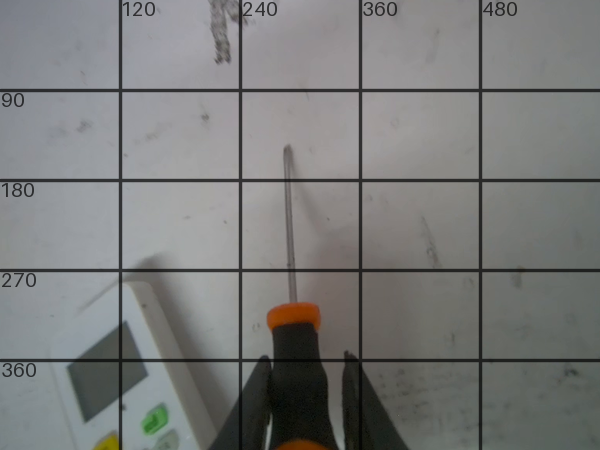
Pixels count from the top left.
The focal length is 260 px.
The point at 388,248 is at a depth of 4 inches.
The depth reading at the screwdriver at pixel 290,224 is 5 inches.
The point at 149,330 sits 5 inches from the camera.
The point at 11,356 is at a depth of 6 inches.
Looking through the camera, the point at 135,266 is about 6 inches away.
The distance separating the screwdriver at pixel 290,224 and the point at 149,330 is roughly 3 inches.
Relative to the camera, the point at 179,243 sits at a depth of 5 inches.
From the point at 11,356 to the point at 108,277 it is 3 inches.
